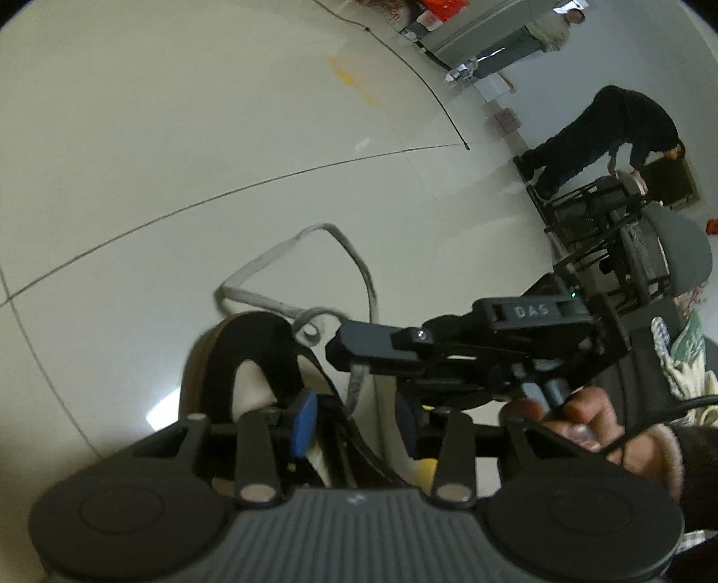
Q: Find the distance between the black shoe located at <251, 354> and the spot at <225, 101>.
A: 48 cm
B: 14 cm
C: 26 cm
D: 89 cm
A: C: 26 cm
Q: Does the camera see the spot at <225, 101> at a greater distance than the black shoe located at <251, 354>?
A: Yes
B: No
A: A: Yes
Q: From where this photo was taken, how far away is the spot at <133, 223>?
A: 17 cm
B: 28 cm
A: A: 17 cm
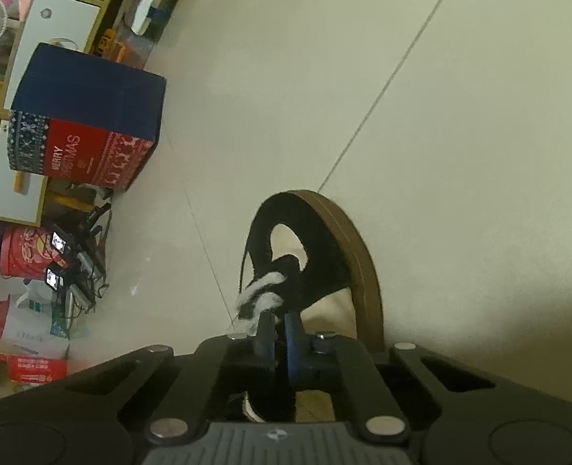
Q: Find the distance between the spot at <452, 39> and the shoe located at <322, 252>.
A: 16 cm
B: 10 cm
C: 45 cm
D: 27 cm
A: A: 16 cm
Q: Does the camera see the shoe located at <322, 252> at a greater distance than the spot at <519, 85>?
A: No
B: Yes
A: B: Yes
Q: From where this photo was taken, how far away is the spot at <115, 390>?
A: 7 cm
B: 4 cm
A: A: 7 cm
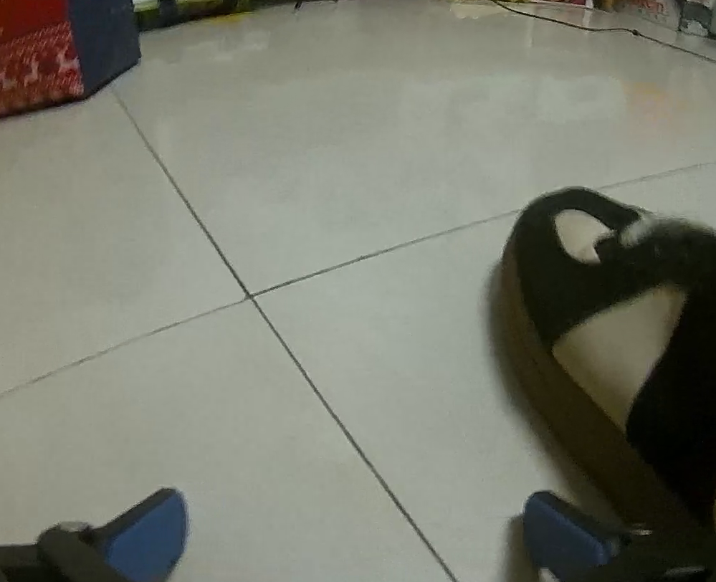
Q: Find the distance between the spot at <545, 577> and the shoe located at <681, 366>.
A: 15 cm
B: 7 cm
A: B: 7 cm
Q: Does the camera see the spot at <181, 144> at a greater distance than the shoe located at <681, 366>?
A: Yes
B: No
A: A: Yes
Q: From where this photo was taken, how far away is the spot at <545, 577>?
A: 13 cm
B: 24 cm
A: A: 13 cm
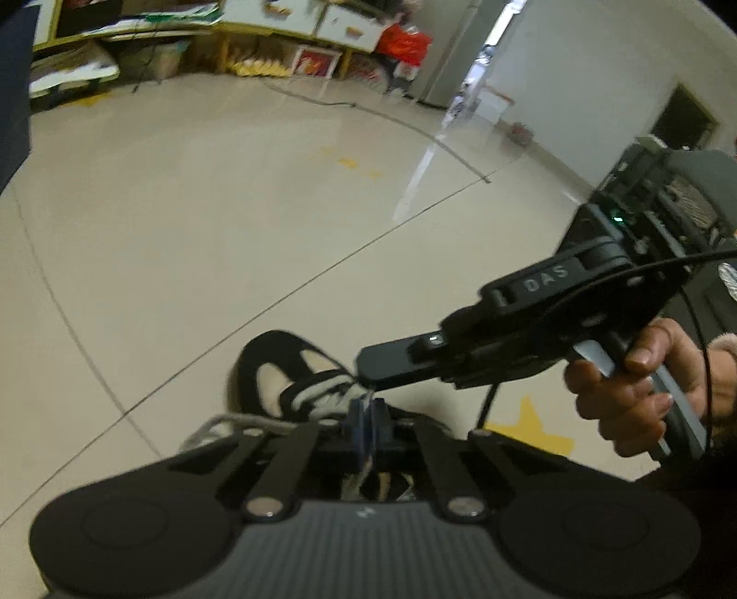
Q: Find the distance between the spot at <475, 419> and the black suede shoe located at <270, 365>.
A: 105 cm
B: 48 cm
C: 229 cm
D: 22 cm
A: D: 22 cm
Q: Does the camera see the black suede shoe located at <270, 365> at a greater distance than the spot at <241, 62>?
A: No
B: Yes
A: A: No
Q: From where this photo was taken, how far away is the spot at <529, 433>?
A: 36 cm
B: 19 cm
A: A: 36 cm
